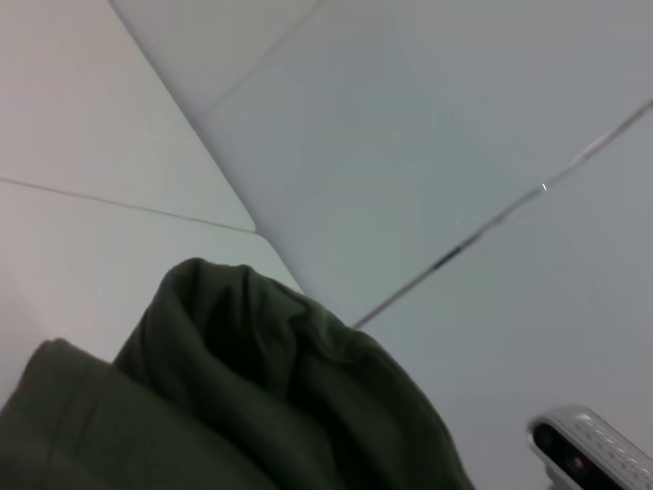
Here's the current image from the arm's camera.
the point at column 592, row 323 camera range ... 0.719 m
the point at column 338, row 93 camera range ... 0.830 m
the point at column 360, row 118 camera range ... 0.818 m
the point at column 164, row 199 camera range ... 0.661 m
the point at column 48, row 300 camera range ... 0.409 m
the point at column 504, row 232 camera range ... 0.753 m
